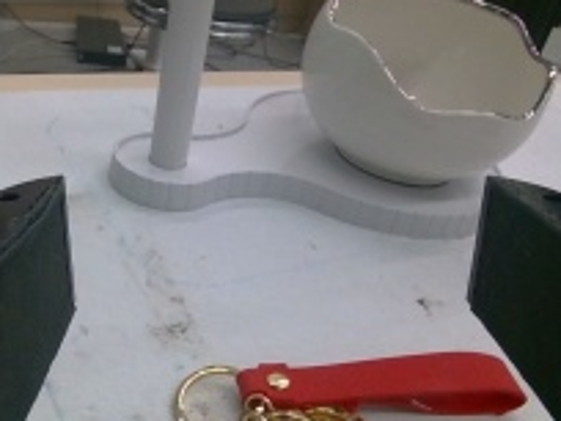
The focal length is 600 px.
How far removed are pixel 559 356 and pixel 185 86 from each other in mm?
232

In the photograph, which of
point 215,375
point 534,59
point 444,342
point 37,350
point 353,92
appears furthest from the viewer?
point 534,59

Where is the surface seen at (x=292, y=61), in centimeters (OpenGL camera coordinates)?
(4.9, 66.8, -269.7)

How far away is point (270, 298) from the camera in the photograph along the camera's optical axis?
0.256 meters

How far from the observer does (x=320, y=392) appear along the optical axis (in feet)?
0.672

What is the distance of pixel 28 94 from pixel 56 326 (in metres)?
0.322

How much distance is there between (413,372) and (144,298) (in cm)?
10.6

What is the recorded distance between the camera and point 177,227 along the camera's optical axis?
284 millimetres

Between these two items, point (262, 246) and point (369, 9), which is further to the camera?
point (369, 9)

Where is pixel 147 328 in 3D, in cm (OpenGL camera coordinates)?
(-5.1, -4.5, -22.2)

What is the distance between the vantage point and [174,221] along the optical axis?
0.944ft

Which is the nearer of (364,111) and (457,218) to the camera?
(364,111)

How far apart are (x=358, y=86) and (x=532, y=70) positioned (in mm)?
114

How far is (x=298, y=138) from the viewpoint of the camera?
1.226 feet

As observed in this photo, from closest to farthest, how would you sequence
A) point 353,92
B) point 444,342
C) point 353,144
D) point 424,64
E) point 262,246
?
point 444,342, point 262,246, point 353,92, point 353,144, point 424,64

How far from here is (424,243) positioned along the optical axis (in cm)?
33.0

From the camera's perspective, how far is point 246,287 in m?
0.258

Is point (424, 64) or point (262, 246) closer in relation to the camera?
point (262, 246)

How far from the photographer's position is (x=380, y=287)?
0.284 metres

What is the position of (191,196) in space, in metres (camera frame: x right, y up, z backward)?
(-0.046, 0.007, -0.298)

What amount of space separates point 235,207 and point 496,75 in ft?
0.599

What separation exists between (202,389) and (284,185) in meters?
0.147

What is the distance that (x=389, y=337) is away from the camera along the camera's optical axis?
10.06 inches
